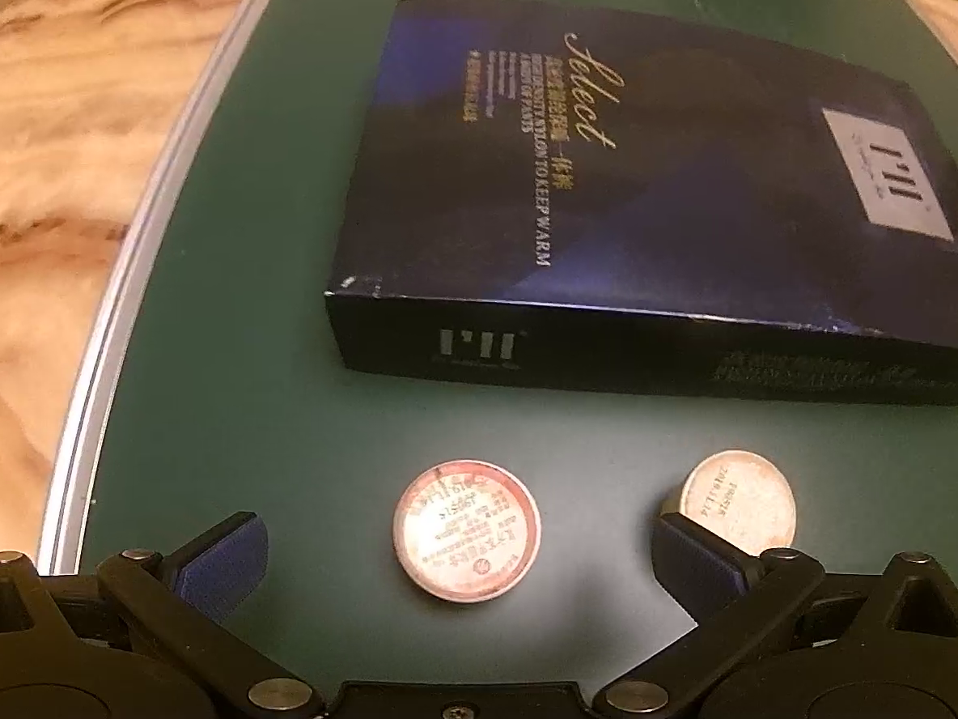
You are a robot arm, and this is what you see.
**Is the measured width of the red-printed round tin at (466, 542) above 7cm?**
No

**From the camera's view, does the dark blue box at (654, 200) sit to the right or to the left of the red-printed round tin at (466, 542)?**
Right

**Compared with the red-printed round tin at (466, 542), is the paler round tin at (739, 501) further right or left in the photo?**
Right

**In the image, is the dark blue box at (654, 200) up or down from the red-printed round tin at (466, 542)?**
Up

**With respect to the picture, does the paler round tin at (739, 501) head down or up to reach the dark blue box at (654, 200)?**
Up

